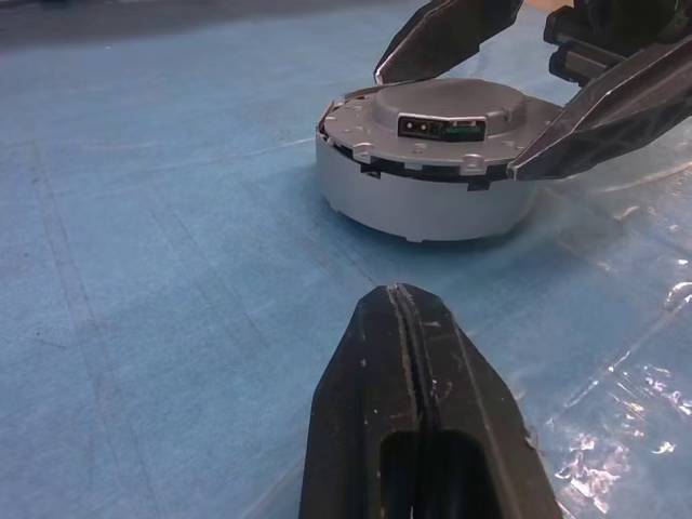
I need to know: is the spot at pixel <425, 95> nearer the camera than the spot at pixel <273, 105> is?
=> Yes
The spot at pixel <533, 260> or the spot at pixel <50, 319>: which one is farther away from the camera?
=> The spot at pixel <533, 260>
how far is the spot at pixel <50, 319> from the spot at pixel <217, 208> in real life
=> Approx. 7.4 cm
